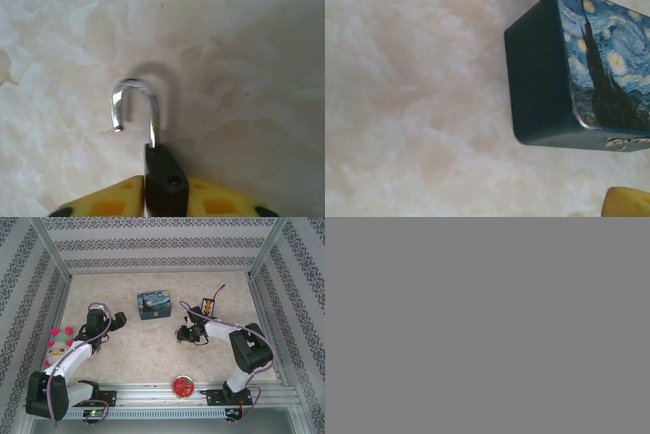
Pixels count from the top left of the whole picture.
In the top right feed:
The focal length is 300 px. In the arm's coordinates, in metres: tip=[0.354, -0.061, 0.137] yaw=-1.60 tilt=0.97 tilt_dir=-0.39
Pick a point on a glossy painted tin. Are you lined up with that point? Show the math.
Glossy painted tin: at (609, 76)
Where the gripper would land, going straight down: (367, 212)
Error right in the image ≈ 0.160 m
Error up in the image ≈ 0.104 m
Image right, in the arm's axes = (cos(yaw), sin(yaw)) = (cos(-1.60), sin(-1.60)) = (-0.029, -1.000)
Image up, in the arm's axes = (-sin(yaw), cos(yaw)) = (1.000, -0.029)
Move = error right × image right + error up × image up = 0.160 × (-0.029, -1.000) + 0.104 × (1.000, -0.029) = (0.099, -0.163) m
Target = tip + move = (0.354, -0.061) + (0.099, -0.163) = (0.453, -0.224) m
Length of the move = √(0.099² + (-0.163)²) = 0.191 m
Lined up (within 0.02 m)? 0.191 ≥ 0.02, so no
